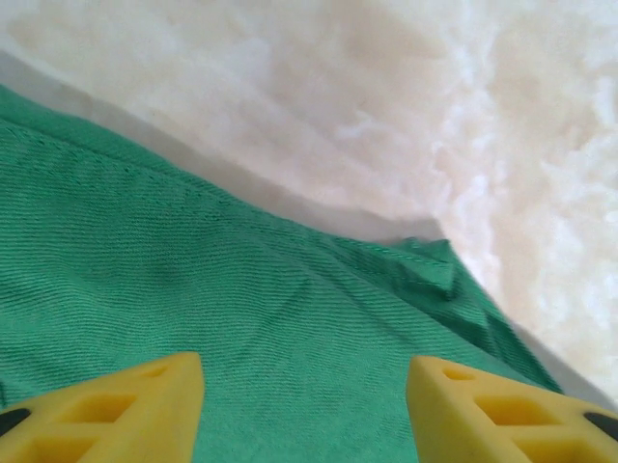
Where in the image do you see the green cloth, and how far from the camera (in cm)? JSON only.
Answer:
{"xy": [241, 289], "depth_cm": 13.7}

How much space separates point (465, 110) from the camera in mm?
167

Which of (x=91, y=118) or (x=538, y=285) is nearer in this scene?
(x=91, y=118)

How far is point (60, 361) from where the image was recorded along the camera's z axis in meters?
0.126

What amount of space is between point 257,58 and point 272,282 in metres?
0.085

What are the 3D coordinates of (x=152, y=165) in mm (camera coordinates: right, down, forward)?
(-52, -24, 131)

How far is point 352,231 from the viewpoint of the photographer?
157 mm

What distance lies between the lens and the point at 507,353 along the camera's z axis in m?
0.173

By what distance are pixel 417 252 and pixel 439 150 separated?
0.151 feet

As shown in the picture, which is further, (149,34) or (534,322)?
(534,322)

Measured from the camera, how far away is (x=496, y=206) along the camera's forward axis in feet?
0.572

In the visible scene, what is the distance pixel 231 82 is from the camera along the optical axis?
14.2 cm

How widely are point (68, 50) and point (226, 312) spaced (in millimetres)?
105

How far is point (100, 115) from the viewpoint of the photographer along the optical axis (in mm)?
131

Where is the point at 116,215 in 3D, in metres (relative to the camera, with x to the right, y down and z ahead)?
(-0.063, -0.006, 0.128)

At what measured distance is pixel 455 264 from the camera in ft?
0.535

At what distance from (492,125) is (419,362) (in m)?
0.130
